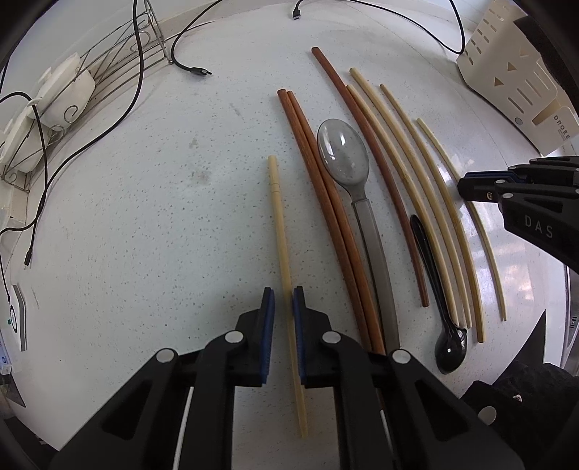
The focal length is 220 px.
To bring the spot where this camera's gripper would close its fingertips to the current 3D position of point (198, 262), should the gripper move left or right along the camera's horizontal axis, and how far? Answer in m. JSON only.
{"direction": "left", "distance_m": 0.056}

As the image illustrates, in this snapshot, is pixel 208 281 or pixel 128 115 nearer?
pixel 208 281

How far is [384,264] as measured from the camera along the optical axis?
12.5cm

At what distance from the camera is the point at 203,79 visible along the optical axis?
16.0cm

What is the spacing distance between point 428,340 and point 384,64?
25.9 cm

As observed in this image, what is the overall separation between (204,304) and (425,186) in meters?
0.172

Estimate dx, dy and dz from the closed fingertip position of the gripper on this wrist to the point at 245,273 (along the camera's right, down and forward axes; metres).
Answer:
(-0.024, -0.016, 0.002)

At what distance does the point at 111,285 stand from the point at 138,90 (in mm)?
181

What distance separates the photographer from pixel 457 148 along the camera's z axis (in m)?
0.144

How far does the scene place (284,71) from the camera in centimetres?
15.8

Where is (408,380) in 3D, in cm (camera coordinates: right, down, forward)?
(3.8, 4.3, 5.2)

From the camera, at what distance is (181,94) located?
0.158 m

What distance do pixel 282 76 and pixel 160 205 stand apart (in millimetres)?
149

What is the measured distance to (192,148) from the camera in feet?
0.481

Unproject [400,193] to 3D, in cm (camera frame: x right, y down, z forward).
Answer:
(7.8, -3.4, 13.7)

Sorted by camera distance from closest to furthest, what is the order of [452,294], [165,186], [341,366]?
[341,366] → [452,294] → [165,186]

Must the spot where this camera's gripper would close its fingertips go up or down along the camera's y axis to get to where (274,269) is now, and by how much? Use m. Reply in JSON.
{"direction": "up", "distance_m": 0.018}

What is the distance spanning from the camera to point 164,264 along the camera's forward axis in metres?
0.134

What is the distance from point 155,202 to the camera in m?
0.141

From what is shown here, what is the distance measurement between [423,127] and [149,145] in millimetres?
234

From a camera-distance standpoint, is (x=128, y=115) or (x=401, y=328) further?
(x=128, y=115)

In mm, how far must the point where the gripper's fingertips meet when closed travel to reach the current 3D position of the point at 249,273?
27

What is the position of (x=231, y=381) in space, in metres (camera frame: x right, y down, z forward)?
(-0.018, 0.045, 0.061)

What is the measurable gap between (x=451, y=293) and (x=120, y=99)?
37.4 centimetres

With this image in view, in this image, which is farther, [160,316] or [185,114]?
[185,114]

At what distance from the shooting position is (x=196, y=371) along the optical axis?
0.063 m

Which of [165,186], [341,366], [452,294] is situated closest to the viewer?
[341,366]
